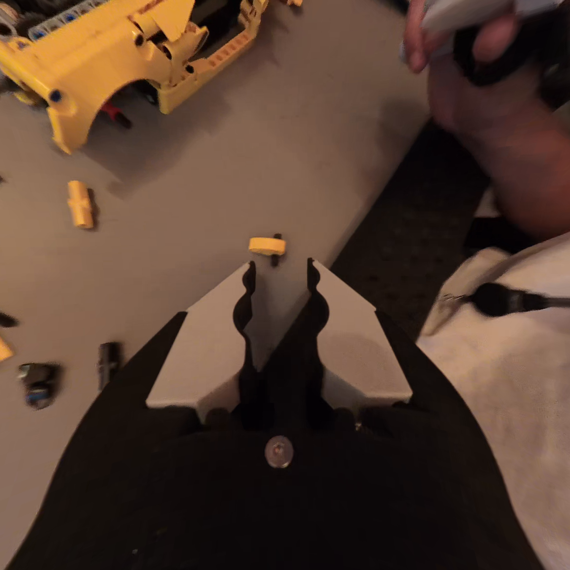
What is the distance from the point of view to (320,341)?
0.081 meters

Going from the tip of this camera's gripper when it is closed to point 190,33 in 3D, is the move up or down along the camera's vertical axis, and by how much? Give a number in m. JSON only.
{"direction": "up", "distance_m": 0.121}

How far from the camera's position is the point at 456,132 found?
0.739 ft

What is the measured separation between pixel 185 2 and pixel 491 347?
334 mm

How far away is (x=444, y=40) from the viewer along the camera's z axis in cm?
15.4

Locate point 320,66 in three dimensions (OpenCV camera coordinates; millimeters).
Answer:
(32, -195, 213)

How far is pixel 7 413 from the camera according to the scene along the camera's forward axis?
0.116m

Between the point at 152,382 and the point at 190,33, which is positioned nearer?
the point at 152,382

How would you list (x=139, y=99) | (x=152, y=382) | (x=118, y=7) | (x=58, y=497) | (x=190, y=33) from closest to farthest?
(x=58, y=497) < (x=152, y=382) < (x=118, y=7) < (x=190, y=33) < (x=139, y=99)

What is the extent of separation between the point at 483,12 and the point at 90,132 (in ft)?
0.690

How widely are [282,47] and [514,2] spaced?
160 mm

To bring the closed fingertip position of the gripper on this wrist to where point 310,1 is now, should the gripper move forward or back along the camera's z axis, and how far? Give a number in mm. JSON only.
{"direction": "forward", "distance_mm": 63}

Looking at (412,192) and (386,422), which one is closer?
(386,422)

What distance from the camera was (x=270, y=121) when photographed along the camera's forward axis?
188mm

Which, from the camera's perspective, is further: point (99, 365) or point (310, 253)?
point (310, 253)

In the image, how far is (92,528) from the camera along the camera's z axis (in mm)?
40

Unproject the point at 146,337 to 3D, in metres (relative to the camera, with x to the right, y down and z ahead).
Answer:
(-0.082, 0.031, 0.142)

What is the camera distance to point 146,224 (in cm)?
14.7

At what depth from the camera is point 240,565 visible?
37 millimetres

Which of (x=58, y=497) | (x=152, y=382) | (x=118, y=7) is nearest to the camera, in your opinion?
(x=58, y=497)

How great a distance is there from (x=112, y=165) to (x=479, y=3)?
7.90 inches

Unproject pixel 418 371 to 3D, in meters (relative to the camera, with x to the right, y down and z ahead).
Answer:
(0.039, 0.026, 0.071)

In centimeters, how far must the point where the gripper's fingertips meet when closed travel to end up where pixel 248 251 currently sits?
3.4

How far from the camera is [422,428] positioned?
0.058 meters

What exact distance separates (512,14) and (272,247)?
15.4cm

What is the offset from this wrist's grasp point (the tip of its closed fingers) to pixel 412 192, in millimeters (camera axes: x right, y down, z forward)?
(115, -69, 63)

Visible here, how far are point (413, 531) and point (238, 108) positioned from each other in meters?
0.229
